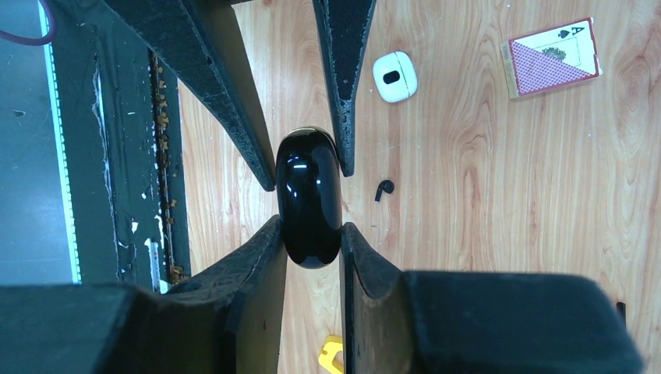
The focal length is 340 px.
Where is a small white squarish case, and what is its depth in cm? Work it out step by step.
Pixel: (395, 78)
Edge pixels: (387, 53), (402, 99)
Apparent size = √((402 - 387)² + (99 - 53)²) = 48 px
Real size ≈ 5.3 cm
Distance = focal length × real size / apparent size = 340 × 5.3 / 48 = 37.5 cm
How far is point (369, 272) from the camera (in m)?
0.086
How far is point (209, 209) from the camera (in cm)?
43.0
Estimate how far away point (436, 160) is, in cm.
41.2
